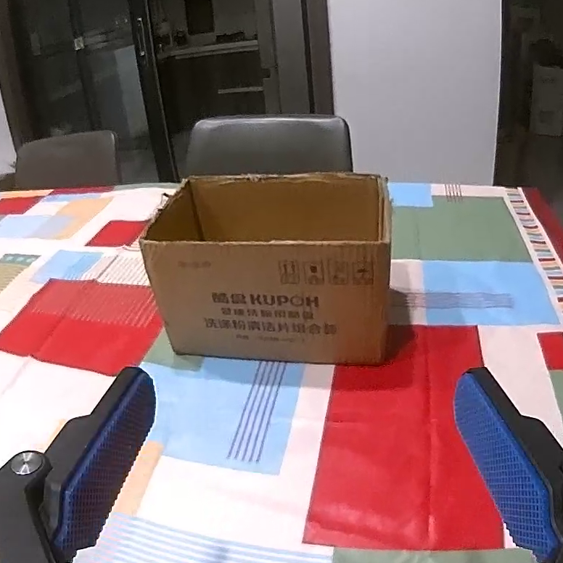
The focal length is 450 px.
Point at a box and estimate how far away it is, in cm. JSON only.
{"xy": [255, 265], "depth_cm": 39.7}
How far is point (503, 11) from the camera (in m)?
1.272
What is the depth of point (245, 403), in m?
0.421
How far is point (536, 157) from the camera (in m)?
2.918
